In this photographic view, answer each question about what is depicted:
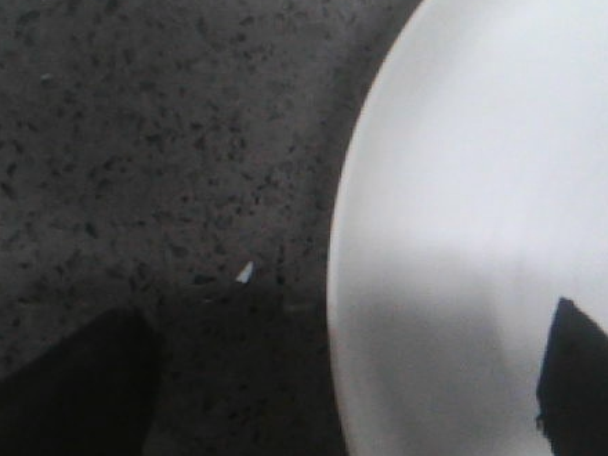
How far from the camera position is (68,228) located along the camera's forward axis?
133 mm

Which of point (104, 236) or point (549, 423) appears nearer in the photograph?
point (549, 423)

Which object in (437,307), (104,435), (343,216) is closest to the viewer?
(104,435)

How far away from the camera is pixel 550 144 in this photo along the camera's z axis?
0.156 metres

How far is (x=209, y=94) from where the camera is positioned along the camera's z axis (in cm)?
14.1

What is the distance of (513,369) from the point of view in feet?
0.489

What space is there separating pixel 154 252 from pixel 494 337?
7.5 cm

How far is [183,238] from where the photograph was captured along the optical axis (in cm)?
13.7

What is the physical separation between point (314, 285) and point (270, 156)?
28 millimetres

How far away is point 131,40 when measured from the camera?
0.455 ft

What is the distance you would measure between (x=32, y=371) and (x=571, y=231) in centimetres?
11.7

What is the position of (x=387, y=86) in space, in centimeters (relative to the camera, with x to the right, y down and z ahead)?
(1.6, -2.7, 12.9)

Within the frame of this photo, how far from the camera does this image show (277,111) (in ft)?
0.471

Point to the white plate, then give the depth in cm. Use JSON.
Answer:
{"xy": [571, 156], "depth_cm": 15.7}

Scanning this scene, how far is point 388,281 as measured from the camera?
0.465 feet

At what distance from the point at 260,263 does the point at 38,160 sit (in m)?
0.047

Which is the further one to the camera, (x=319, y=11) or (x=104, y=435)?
(x=319, y=11)

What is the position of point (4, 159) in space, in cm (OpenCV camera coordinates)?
(-5.6, -1.3, 13.2)
